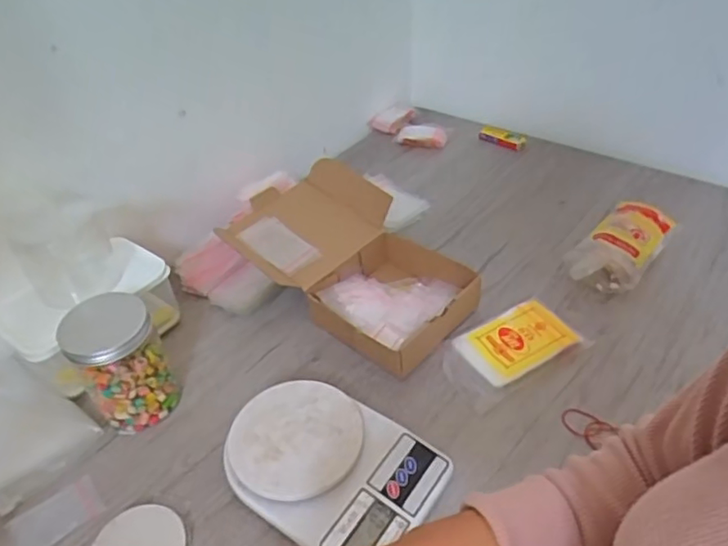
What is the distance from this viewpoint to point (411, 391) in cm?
64.6

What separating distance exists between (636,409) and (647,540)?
406 mm

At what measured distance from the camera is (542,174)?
0.98 meters

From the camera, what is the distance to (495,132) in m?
1.08

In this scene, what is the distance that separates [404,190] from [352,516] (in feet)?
1.85

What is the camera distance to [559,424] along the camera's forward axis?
606mm

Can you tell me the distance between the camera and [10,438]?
24.69 inches

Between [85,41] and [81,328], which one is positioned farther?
[85,41]

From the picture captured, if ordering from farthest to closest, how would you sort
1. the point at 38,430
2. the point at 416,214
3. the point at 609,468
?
the point at 416,214 > the point at 38,430 > the point at 609,468

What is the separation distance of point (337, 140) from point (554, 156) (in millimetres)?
420

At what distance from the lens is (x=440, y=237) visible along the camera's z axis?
2.889 ft

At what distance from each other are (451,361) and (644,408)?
0.693ft

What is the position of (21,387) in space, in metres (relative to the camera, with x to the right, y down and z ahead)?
(-0.408, 0.137, 0.683)

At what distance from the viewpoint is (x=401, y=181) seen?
97.4cm

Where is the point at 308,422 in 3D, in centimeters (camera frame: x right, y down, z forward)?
(-5.6, 15.2, 58.0)

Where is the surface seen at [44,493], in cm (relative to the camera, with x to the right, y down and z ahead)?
(-32.6, 22.5, 58.4)

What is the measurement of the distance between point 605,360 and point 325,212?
17.07 inches

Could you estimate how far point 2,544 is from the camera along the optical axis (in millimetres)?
553

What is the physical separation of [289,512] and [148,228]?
1.548ft

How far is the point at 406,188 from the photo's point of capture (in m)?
0.95

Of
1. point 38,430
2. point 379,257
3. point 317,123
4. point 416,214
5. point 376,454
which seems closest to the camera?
point 376,454

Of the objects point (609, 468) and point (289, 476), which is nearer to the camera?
point (609, 468)

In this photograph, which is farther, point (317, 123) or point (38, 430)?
point (317, 123)
